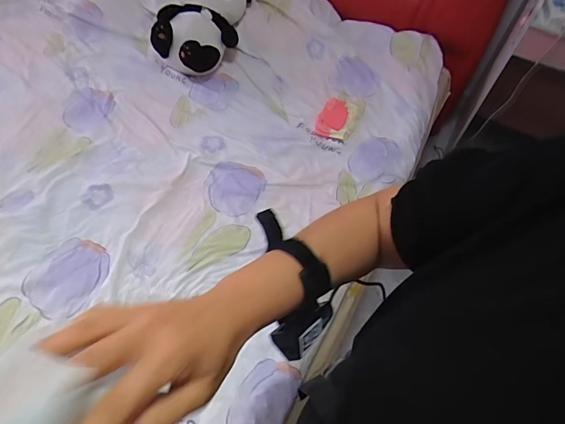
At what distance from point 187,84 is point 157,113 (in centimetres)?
15.6

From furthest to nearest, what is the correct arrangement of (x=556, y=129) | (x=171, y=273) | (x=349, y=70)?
1. (x=556, y=129)
2. (x=349, y=70)
3. (x=171, y=273)

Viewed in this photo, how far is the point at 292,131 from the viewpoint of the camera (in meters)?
1.241

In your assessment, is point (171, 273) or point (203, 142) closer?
point (171, 273)

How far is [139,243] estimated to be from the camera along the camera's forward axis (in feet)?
3.282

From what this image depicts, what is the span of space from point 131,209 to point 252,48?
0.775 m

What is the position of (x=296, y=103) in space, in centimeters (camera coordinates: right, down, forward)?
(4.8, -37.5, 131.4)

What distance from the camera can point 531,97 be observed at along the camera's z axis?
1.366 metres

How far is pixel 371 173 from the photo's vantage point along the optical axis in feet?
3.827

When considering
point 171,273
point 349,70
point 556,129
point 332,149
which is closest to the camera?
point 171,273

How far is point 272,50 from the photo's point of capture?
4.614ft

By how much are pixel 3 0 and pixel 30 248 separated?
1135 millimetres

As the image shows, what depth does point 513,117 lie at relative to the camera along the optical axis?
4.887 ft

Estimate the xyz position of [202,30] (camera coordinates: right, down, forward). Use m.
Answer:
(-0.279, -0.636, 1.339)

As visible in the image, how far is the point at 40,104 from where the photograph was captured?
127.1cm

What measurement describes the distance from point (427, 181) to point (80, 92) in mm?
1328

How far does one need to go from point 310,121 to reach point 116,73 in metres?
0.726

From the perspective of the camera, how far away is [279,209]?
1.024 metres

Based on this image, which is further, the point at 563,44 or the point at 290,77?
the point at 290,77

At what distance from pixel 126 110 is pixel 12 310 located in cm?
70.4

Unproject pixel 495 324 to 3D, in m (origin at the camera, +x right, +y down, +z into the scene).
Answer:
(0.206, 0.109, 0.370)

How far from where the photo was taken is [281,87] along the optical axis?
52.51 inches
